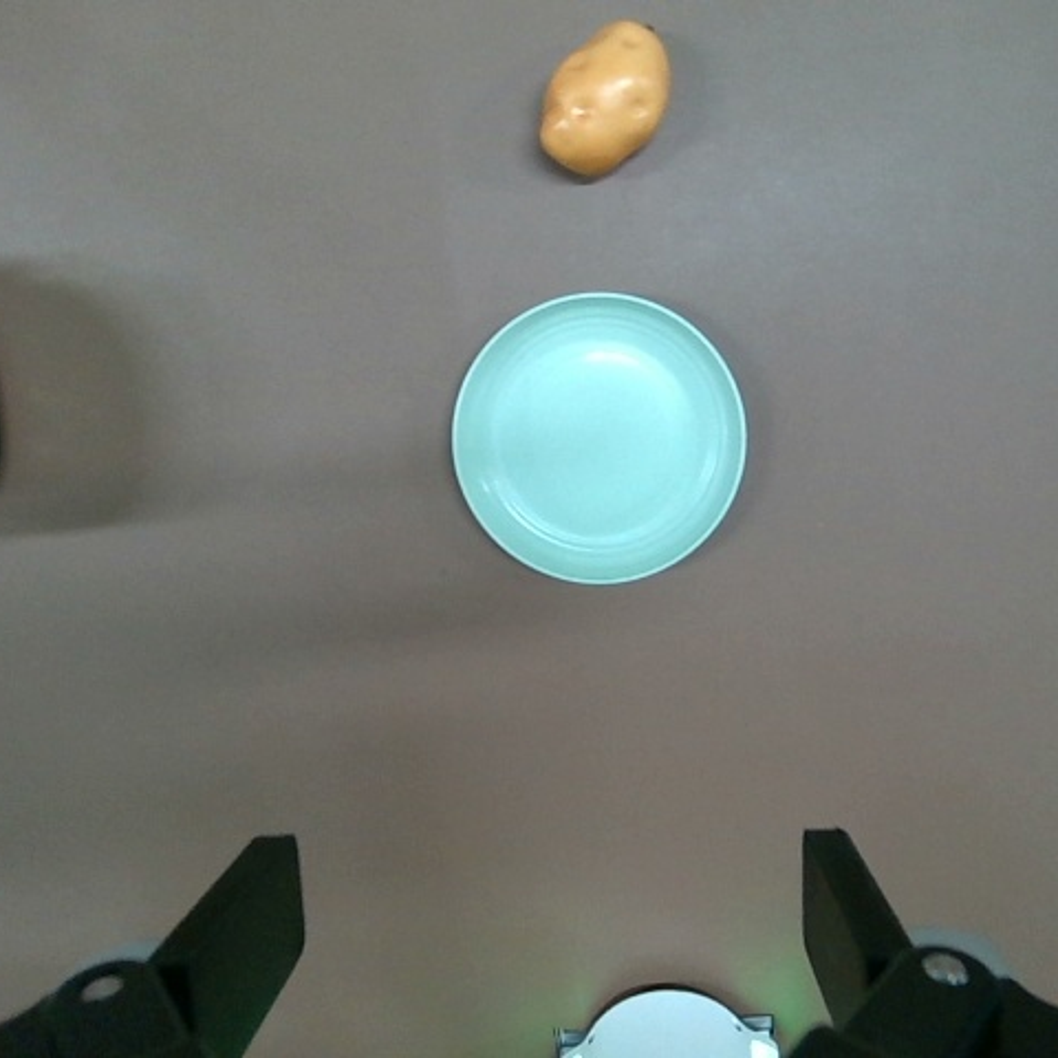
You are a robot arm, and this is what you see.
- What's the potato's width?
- About 65 mm.
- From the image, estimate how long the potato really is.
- About 93 mm.
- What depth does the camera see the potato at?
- About 499 mm.
